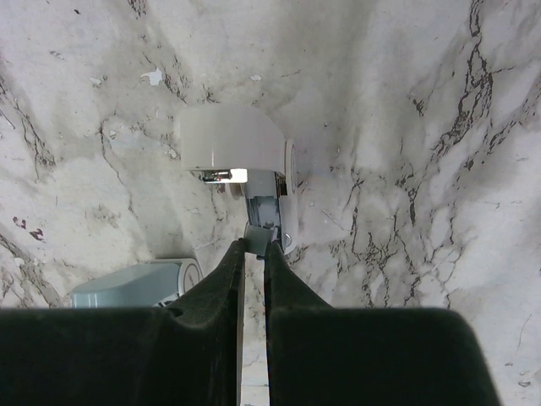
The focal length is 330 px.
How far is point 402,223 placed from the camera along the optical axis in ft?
0.541

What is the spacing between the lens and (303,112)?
0.463ft

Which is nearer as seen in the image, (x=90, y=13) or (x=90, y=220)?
(x=90, y=13)

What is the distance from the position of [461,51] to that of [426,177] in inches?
2.08

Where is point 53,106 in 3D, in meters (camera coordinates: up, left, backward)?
(0.047, 0.103, -0.154)

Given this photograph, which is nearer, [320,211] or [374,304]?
[320,211]

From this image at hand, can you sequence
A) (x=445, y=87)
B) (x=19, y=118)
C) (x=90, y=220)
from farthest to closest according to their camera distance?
(x=90, y=220) → (x=19, y=118) → (x=445, y=87)

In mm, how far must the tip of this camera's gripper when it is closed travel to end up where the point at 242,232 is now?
34

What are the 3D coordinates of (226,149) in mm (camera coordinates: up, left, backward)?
(14, 11, -81)

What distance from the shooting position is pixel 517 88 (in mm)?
126

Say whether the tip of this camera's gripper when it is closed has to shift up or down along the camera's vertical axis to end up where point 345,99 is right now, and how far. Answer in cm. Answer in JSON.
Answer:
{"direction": "up", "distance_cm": 6.3}

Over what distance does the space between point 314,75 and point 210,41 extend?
0.043 meters

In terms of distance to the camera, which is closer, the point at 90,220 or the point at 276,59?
the point at 276,59

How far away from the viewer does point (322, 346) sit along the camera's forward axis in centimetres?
3.1

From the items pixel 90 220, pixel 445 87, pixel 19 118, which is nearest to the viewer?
pixel 445 87

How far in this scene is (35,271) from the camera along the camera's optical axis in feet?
0.725

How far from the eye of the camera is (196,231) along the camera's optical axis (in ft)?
0.604

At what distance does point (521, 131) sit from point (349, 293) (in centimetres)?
11.7

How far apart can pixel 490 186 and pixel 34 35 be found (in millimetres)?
209

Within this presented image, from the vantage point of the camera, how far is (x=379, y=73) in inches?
5.09

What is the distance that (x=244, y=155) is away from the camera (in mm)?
85

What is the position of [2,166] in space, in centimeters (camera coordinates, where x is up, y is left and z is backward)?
(2.1, 14.6, -17.6)

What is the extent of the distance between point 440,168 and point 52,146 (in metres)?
0.188

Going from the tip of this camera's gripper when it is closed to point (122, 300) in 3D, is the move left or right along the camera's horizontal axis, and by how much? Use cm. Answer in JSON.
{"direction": "left", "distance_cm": 5.4}

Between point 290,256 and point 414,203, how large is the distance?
0.070m

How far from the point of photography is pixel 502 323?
193mm

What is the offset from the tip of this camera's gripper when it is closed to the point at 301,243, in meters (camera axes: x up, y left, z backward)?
(-0.001, -0.021, -0.031)
